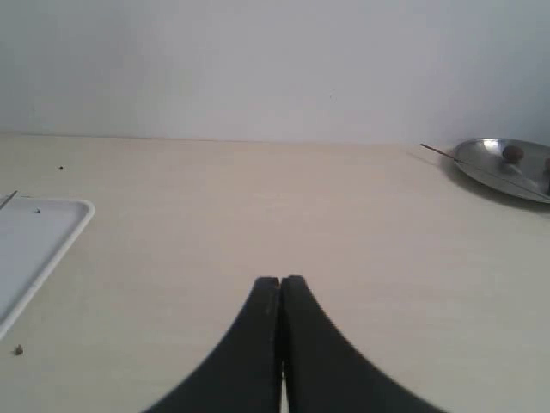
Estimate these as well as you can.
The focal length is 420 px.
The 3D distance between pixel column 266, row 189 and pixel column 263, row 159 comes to 9.0 cm.
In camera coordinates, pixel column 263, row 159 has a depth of 62.6 cm.
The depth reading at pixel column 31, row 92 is 63.6 cm.
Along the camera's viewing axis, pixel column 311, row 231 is 47.0 cm out.
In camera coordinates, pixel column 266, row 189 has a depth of 54.9 cm.
